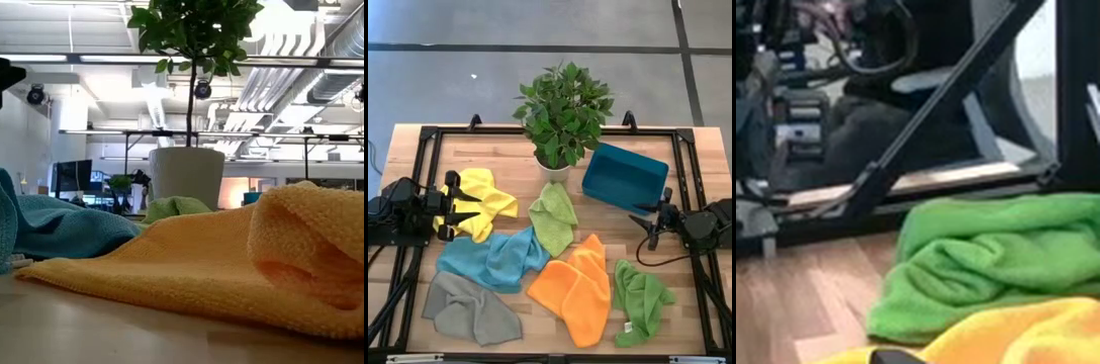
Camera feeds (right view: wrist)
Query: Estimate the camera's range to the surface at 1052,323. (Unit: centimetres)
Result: 50
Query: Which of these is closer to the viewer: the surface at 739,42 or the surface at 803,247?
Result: surface at 739,42
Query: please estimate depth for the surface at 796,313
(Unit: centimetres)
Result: 60
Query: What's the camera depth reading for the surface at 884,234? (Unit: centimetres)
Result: 76
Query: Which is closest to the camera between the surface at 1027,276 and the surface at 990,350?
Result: surface at 990,350
